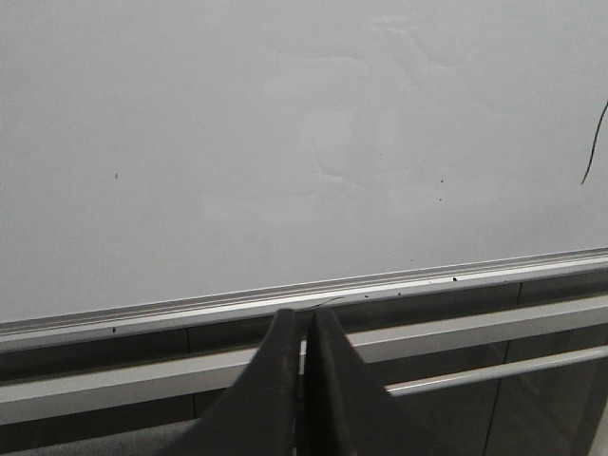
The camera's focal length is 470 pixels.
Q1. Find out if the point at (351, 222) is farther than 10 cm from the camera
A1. yep

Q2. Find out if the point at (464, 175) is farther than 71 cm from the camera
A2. nope

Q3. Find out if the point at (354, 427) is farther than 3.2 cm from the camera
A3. yep

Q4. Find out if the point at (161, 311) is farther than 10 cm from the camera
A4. yep

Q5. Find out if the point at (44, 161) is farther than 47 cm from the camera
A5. nope

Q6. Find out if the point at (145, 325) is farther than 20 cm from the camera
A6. yep

